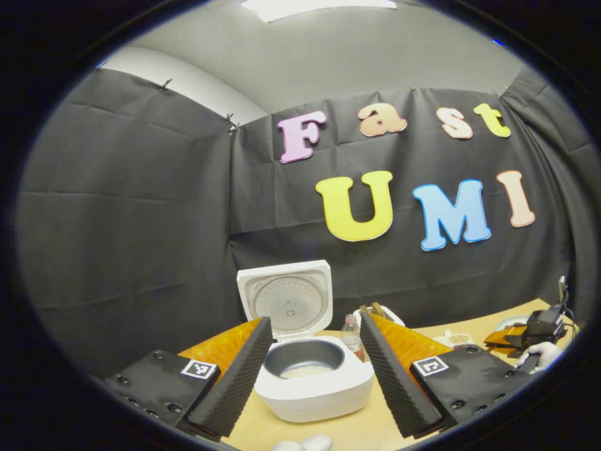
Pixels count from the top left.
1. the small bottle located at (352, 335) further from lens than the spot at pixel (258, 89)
No
